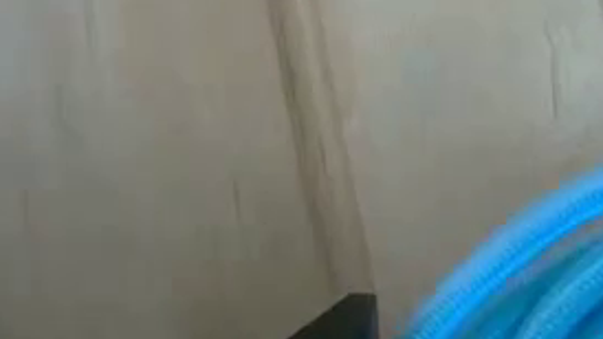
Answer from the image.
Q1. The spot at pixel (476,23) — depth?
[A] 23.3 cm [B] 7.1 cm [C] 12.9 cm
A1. C

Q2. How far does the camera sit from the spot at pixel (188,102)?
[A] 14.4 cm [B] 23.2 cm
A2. A

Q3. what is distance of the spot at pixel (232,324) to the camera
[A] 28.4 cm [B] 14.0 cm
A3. B

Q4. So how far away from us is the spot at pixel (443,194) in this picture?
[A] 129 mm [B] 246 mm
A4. A

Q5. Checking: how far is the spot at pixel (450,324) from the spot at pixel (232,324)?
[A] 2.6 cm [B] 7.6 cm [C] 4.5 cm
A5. C

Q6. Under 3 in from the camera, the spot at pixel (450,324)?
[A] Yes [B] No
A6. B

